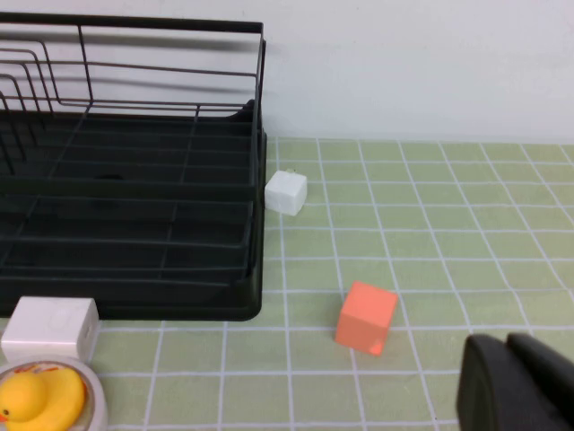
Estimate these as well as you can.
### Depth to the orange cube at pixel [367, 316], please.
15.2 inches.

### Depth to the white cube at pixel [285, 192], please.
20.3 inches.

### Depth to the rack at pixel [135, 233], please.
18.2 inches.

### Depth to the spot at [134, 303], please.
16.3 inches.

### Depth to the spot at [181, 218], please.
18.9 inches.

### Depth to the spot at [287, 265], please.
18.9 inches.

